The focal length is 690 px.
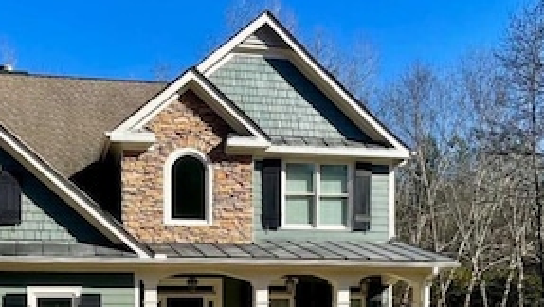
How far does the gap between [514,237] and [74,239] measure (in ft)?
58.8

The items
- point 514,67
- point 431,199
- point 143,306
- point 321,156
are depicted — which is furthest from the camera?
point 431,199

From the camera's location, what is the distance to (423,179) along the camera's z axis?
27.8 metres

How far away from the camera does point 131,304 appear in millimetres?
13512

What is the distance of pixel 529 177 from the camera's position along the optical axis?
24043mm

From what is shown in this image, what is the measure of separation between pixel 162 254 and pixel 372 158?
19.6 ft

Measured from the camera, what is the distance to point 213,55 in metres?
16.4

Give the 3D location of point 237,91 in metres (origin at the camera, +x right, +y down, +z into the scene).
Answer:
(-0.85, -1.46, 16.69)

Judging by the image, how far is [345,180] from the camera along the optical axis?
16.9m

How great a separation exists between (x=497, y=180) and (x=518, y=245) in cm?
320

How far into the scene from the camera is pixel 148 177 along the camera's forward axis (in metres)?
14.9

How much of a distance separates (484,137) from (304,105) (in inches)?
339

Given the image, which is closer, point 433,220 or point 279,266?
point 279,266

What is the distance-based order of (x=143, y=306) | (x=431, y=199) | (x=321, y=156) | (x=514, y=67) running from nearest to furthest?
(x=143, y=306) < (x=321, y=156) < (x=514, y=67) < (x=431, y=199)

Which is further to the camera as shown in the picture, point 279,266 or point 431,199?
point 431,199

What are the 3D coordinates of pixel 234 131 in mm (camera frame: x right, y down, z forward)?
(-870, -476, 15507)

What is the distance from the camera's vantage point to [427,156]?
32174 millimetres

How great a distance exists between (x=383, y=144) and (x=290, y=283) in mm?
4017

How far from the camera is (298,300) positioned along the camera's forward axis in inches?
646

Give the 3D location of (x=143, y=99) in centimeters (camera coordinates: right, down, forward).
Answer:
(-369, -153, 1959)

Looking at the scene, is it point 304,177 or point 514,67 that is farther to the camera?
point 514,67

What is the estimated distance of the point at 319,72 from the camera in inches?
668

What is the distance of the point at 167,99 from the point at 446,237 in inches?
785
